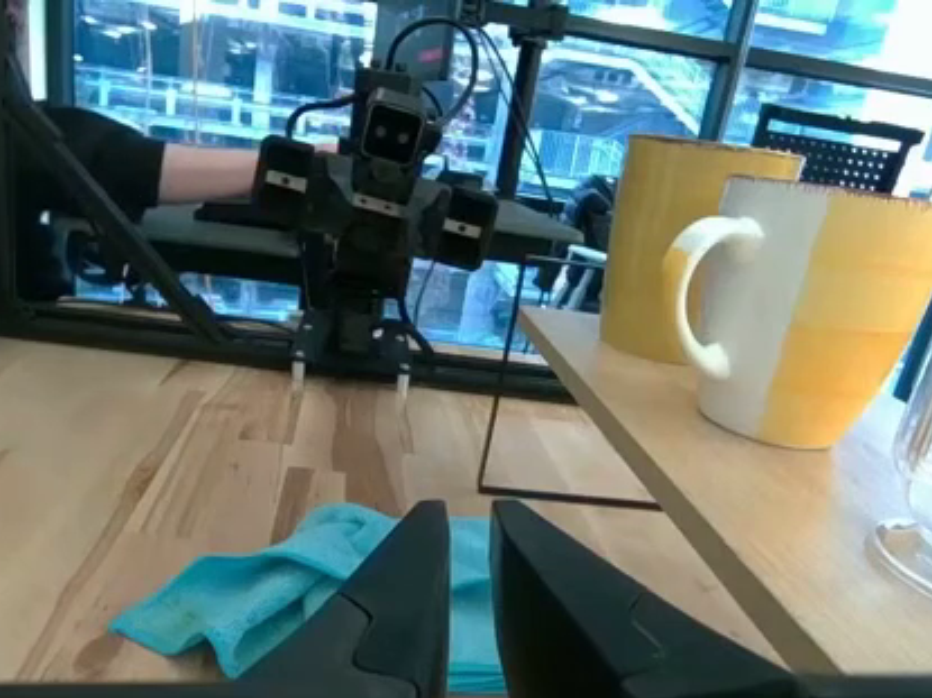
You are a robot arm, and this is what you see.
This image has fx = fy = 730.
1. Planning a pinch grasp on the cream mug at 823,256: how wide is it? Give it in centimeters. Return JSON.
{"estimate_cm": 9.5}
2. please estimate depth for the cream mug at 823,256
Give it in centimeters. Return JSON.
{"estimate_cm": 26.6}
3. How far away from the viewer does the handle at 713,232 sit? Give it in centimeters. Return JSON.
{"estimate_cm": 27.3}
